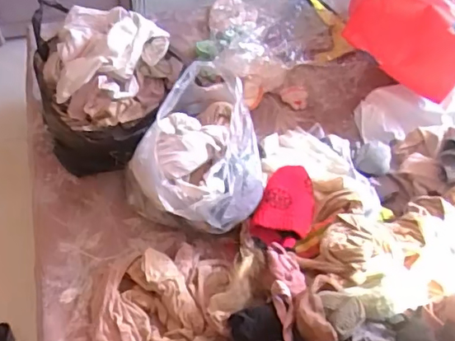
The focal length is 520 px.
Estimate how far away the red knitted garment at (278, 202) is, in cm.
83.4
